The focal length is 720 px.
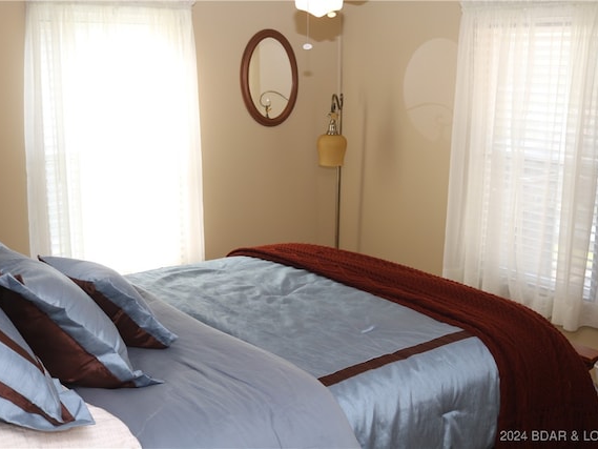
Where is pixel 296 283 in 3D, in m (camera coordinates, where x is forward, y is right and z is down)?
(3.13, -0.01, 0.26)

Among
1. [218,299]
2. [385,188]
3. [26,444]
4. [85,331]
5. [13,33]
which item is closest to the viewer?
[26,444]

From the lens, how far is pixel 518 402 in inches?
95.4

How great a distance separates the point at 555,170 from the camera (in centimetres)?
380

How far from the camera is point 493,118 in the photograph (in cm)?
407

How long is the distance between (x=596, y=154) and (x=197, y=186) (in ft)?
7.58

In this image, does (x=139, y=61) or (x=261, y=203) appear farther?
(x=261, y=203)

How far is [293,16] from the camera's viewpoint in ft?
16.1

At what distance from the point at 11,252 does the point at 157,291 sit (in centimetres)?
81

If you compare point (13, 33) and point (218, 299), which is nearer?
point (218, 299)

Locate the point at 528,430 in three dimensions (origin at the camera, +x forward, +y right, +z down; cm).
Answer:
(245, 79, 71)

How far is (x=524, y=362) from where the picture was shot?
2.48 m

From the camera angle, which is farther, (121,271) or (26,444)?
(121,271)

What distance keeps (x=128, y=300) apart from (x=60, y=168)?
6.64 ft

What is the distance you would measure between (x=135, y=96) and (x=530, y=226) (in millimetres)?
2375

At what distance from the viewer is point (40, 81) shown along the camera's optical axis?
392 cm

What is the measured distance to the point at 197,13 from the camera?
4.44 metres

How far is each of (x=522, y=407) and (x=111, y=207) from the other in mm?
2683

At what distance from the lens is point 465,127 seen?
4.21 m

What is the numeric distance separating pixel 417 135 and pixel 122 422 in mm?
3287

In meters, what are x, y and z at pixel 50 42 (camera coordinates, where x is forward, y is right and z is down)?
(3.91, -1.34, -0.98)

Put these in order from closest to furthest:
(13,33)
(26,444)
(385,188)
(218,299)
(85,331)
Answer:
1. (26,444)
2. (85,331)
3. (218,299)
4. (13,33)
5. (385,188)

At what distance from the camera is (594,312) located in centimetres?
373
